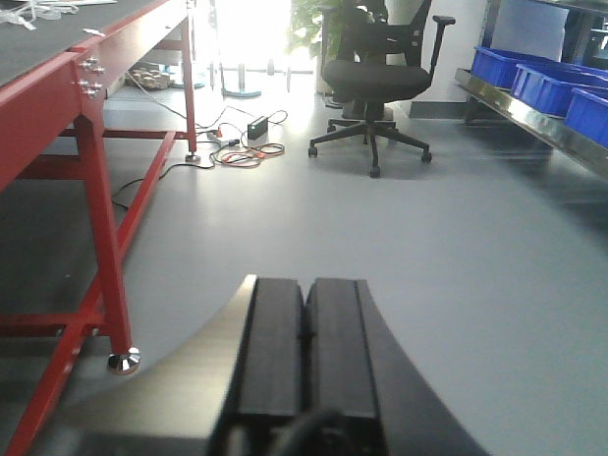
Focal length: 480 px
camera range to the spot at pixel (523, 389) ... 1.283 meters
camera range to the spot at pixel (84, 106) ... 0.915 meters
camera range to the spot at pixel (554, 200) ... 2.309 meters
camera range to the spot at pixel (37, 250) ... 1.687 meters
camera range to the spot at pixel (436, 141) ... 3.014 meters
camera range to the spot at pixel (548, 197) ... 2.340 meters
